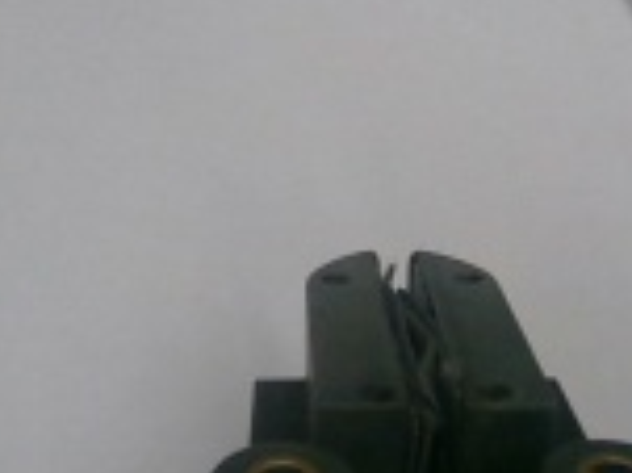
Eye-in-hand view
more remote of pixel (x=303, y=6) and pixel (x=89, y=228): pixel (x=303, y=6)
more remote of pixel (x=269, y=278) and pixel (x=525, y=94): pixel (x=525, y=94)
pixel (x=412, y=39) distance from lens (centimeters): 17.4
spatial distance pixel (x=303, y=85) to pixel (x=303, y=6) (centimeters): 2.1
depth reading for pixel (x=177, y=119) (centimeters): 16.2
